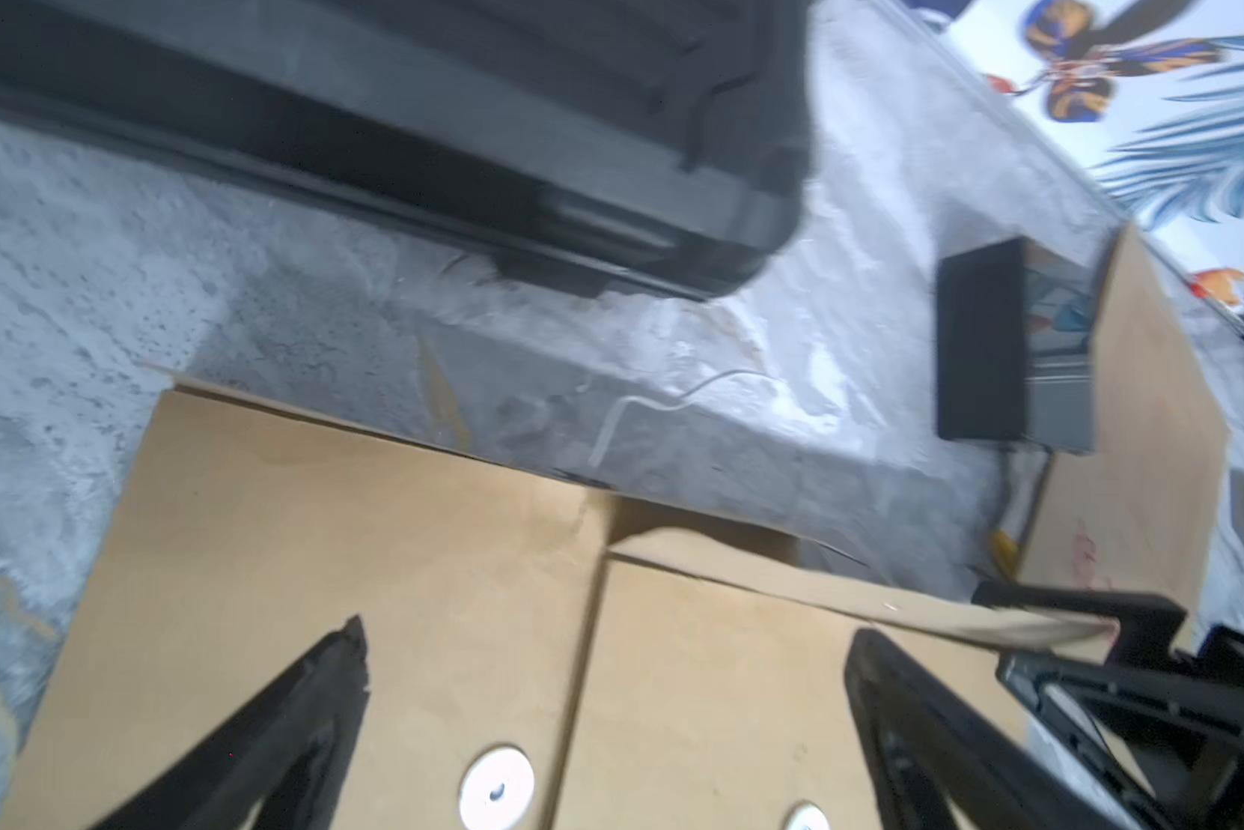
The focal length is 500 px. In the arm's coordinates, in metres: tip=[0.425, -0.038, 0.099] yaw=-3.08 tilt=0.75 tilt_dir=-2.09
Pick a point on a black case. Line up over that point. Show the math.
Black case: at (553, 105)
Spot straight below the gripper: (492, 570)
Offset right in the image ≈ -0.009 m (measured parallel to the ground, though from here the point appears right of the landing spot)
Offset up in the image ≈ 0.107 m
Image right, in the arm's axes = (cos(yaw), sin(yaw)) = (cos(-3.08), sin(-3.08)) = (-0.998, -0.062)
Image up, in the arm's axes = (-sin(yaw), cos(yaw)) = (0.062, -0.998)
Move = offset right × image right + offset up × image up = -0.009 × (-0.998, -0.062) + 0.107 × (0.062, -0.998) = (0.016, -0.106) m
Target = tip + move = (0.425, -0.038) + (0.016, -0.106) = (0.441, -0.144) m
Distance to move = √(0.016² + (-0.106)²) = 0.107 m
Lined up already (within 0.02 m)? 0.107 ≥ 0.02, so no
